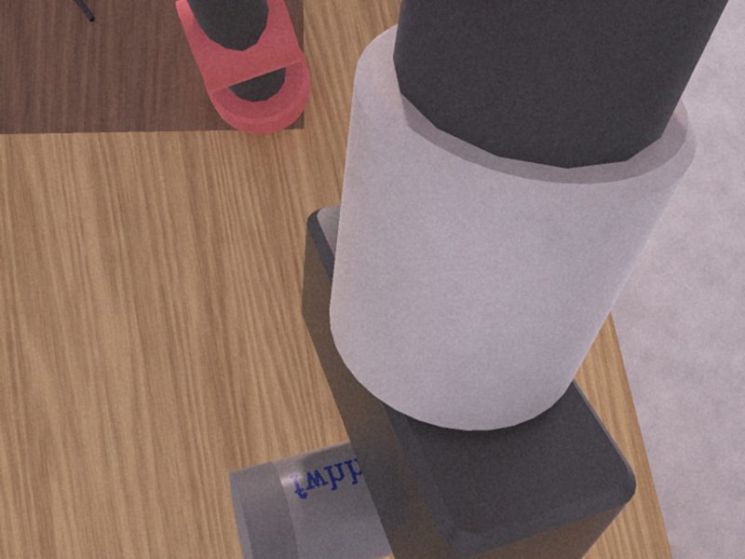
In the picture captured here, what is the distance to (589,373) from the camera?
2.163 feet

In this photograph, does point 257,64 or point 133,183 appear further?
point 133,183

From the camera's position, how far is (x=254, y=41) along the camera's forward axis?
55.0cm

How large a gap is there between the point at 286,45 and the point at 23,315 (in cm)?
35.2

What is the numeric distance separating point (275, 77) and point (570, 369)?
51.6cm

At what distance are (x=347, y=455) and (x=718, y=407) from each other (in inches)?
48.02

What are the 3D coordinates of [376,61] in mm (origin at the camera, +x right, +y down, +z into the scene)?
(1, -44, 145)

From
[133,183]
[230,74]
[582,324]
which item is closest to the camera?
[582,324]

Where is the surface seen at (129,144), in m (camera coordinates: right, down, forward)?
(-0.234, -0.130, 0.687)

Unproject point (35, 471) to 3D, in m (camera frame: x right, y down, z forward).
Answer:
(-0.304, 0.174, 0.645)

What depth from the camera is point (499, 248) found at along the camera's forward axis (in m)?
0.133

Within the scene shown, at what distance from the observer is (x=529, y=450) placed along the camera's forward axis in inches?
7.07

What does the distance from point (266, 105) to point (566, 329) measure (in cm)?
54.8

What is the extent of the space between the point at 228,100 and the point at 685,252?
3.240 feet

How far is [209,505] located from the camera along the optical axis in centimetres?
64.1

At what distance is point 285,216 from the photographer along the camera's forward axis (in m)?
0.678

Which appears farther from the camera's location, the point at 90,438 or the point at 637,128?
the point at 90,438

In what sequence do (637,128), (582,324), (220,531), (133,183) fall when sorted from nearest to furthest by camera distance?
(637,128), (582,324), (220,531), (133,183)

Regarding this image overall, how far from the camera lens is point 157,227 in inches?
26.63

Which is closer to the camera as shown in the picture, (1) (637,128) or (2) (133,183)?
(1) (637,128)

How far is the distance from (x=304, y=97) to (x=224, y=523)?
1.299 ft

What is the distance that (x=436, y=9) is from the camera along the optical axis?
12.0cm

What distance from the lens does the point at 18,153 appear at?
686 millimetres
